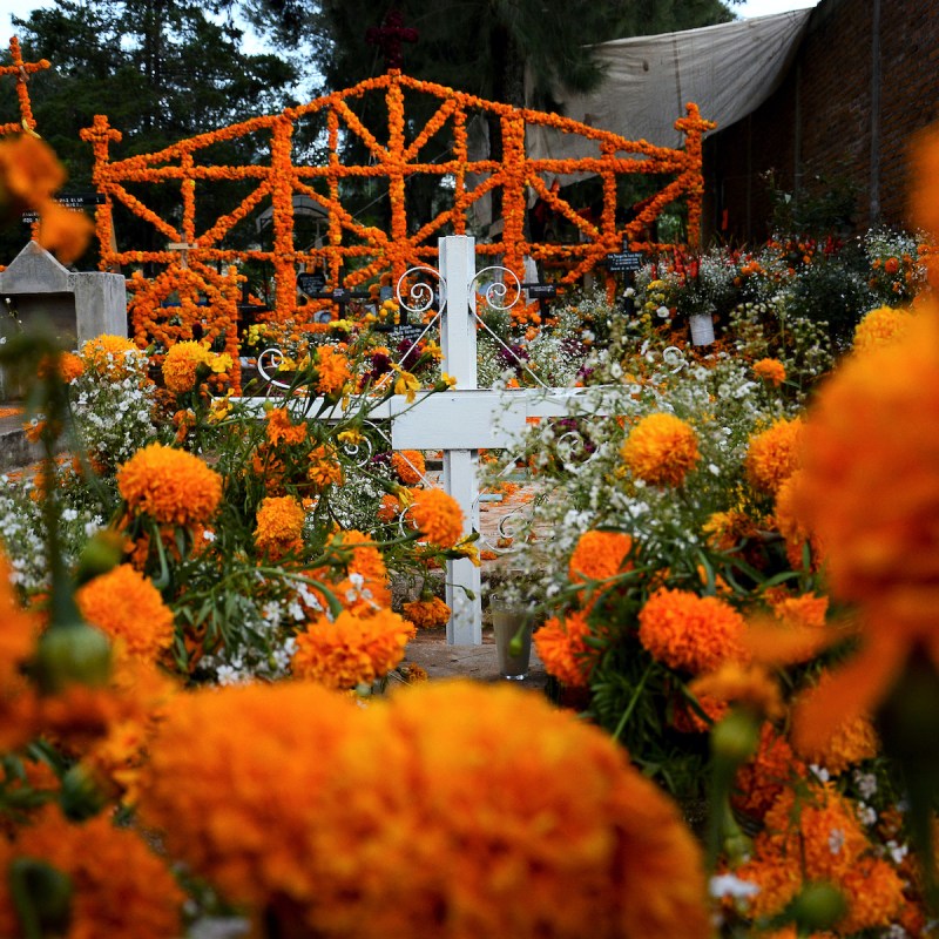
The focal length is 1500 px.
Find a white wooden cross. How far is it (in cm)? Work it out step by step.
Location: (470, 421)
Opposite edges: (466, 643), (470, 238)
Apparent span = √((470 - 466)² + (643 - 238)²) = 405 px
True span ≈ 71.8 cm
Distance = focal length · true span / apparent span = 1500 · 71.8 / 405 = 265.9 cm
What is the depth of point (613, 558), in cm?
156.8
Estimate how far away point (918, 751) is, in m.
0.965
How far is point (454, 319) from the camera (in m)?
2.762
